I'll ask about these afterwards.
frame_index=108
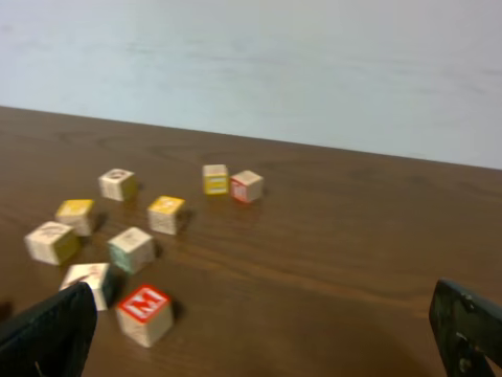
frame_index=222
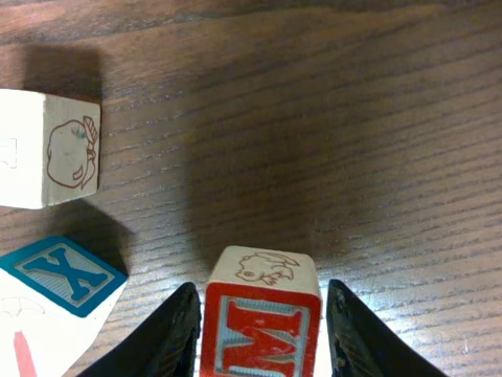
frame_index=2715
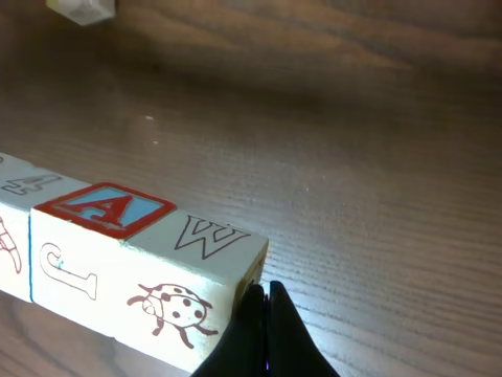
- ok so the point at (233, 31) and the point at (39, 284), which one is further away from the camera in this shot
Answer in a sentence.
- The point at (233, 31) is further.
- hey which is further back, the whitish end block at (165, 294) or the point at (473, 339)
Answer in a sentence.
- It's the point at (473, 339).
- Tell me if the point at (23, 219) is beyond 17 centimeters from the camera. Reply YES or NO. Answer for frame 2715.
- NO
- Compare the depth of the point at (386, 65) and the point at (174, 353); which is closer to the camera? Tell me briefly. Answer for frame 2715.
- Going with the point at (174, 353).
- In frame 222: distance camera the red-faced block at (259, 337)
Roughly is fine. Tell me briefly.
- Maybe 8 centimeters.
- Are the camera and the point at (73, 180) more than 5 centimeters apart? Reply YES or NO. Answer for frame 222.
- YES
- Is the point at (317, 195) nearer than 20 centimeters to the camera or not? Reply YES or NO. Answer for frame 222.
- YES
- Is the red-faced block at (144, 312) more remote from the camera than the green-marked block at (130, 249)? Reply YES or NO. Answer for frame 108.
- NO
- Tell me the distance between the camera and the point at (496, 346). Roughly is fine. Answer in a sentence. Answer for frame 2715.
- That's 18 centimeters.
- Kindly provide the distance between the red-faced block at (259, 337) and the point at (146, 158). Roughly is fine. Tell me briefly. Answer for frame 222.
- About 7 centimeters.
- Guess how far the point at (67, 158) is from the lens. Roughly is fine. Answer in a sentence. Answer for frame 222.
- Its depth is about 10 centimeters.
